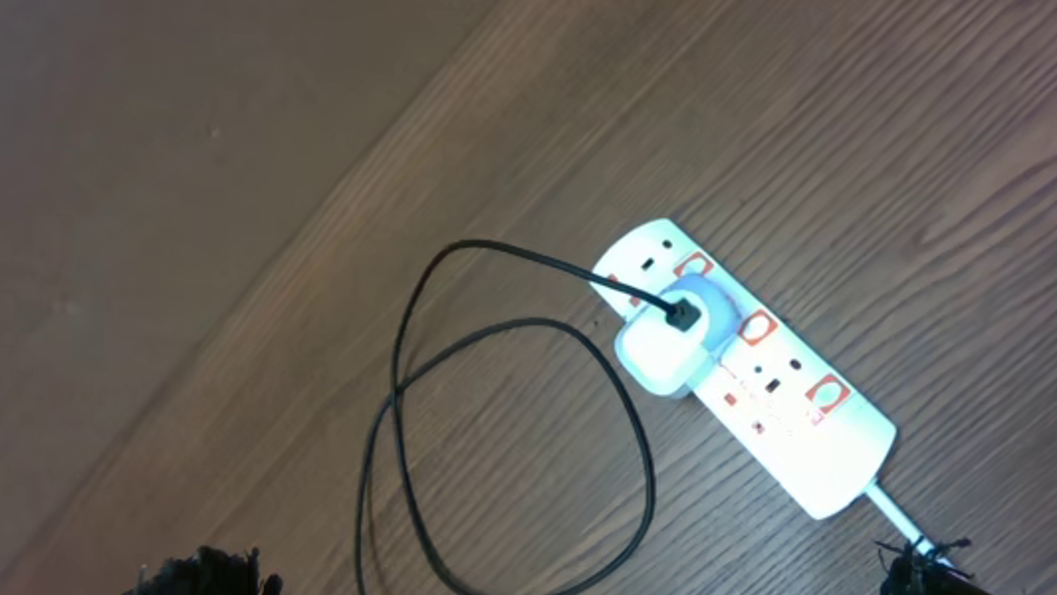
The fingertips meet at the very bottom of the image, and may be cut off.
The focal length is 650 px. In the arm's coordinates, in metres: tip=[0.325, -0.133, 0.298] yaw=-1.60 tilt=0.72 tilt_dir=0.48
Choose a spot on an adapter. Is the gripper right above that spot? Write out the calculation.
Adapter: at (659, 354)
Where the gripper would land: (782, 504)
Gap right in the image: about -0.056 m
Gap up in the image: about 0.082 m
Image right, in the arm's axes = (cos(yaw), sin(yaw)) = (cos(-1.60), sin(-1.60)) = (-0.029, -1.000)
Image up, in the arm's axes = (-sin(yaw), cos(yaw)) = (1.000, -0.029)
Move = gap right * image right + gap up * image up = -0.056 * (-0.029, -1.000) + 0.082 * (1.000, -0.029) = (0.084, 0.054) m
Goal = tip + move = (0.325, -0.133) + (0.084, 0.054) = (0.409, -0.079) m
Length of the move = sqrt(0.084^2 + 0.054^2) = 0.100 m
Lined up (within 0.02 m)? 0.100 >= 0.02, so no
